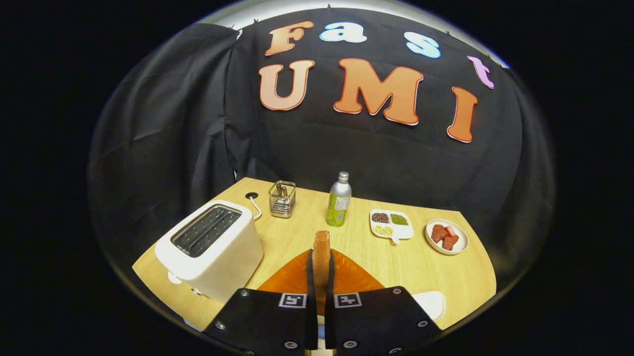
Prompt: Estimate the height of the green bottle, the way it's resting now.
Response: ~0.18 m

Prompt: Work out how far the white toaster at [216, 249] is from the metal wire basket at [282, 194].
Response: ~0.29 m

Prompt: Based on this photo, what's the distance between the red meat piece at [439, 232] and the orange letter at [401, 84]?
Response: ~0.67 m

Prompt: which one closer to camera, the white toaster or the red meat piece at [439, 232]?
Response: the white toaster

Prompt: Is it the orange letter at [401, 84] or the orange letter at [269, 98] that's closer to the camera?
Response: the orange letter at [401, 84]

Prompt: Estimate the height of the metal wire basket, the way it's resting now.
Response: ~0.14 m

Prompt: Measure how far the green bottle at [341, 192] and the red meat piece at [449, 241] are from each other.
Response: ~0.44 m

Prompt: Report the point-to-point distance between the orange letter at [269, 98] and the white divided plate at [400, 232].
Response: ~0.89 m

